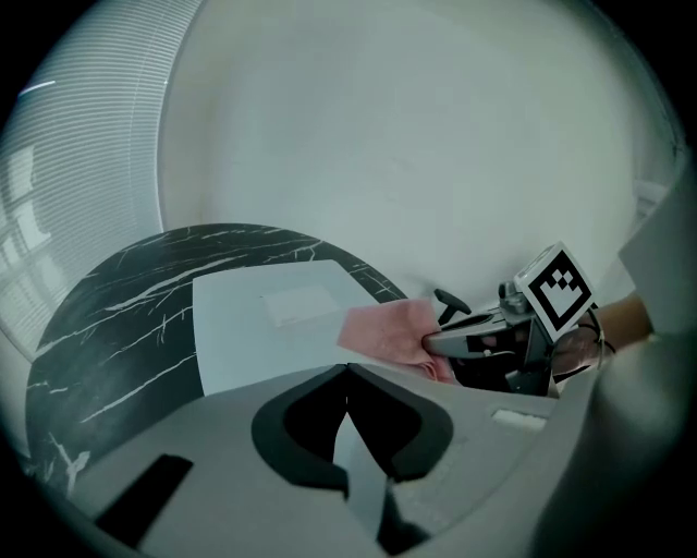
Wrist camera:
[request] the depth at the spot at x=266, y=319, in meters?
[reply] Approximately 0.166 m.
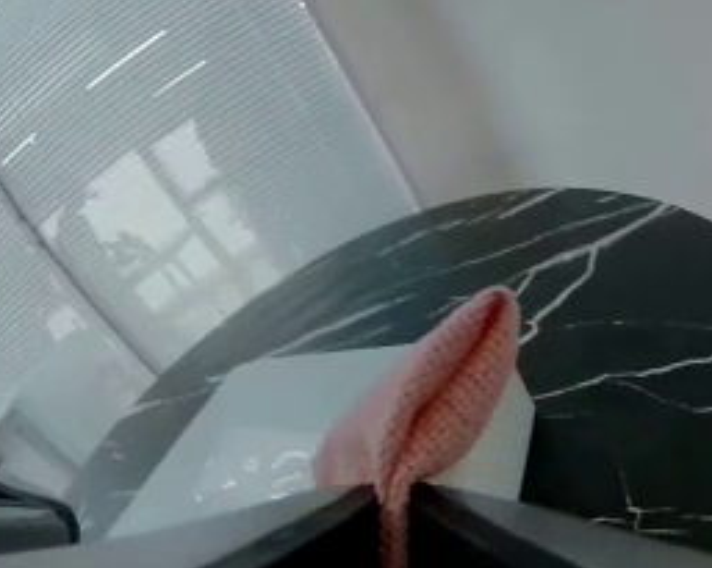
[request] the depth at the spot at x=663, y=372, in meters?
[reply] Approximately 0.191 m.
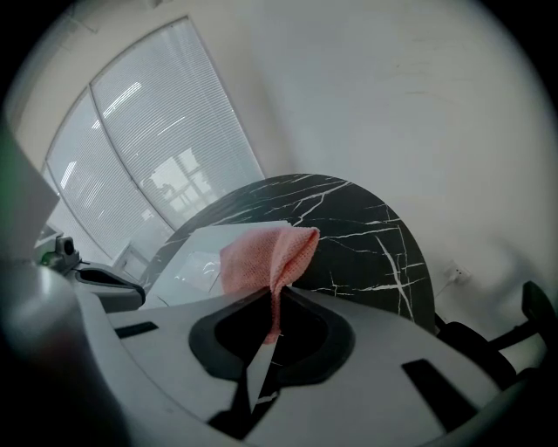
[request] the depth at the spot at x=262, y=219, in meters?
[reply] Approximately 0.323 m.
